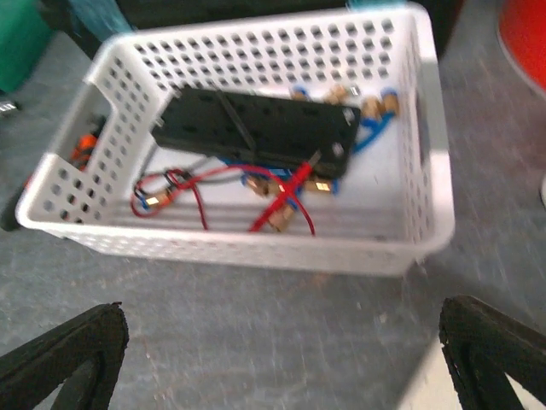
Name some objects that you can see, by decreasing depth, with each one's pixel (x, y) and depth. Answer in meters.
- brass fitting: [296, 95]; 0.330 m
- brass fitting: [339, 93]; 0.319 m
- brass fitting: [155, 200]; 0.307 m
- brass fitting: [371, 108]; 0.303 m
- brass fitting: [391, 103]; 0.300 m
- blue tube: [379, 129]; 0.300 m
- brass fitting: [260, 186]; 0.289 m
- brass fitting: [314, 184]; 0.280 m
- brass fitting: [280, 219]; 0.271 m
- white plastic basket: [393, 209]; 0.269 m
- red test probe: [289, 188]; 0.269 m

